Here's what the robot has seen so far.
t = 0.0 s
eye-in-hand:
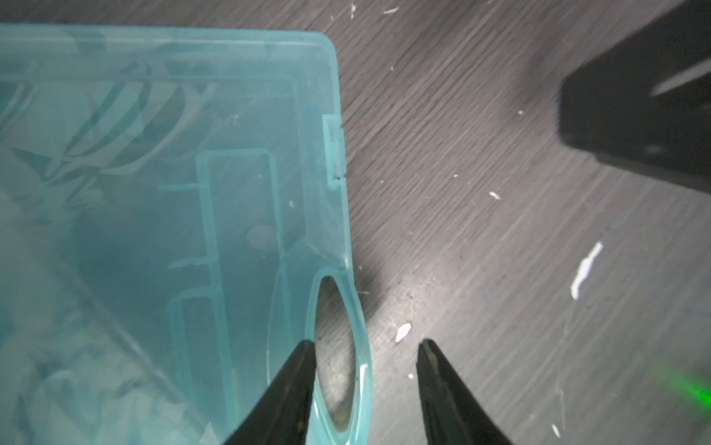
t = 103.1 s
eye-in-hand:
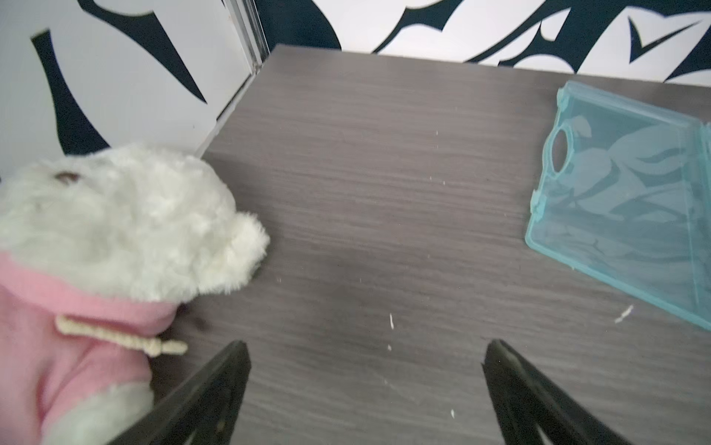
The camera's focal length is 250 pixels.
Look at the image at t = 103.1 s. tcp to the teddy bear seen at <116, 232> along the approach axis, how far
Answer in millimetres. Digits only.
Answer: 65
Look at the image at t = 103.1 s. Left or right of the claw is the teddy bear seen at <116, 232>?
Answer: left
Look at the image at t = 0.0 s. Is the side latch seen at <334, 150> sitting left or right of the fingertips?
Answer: left
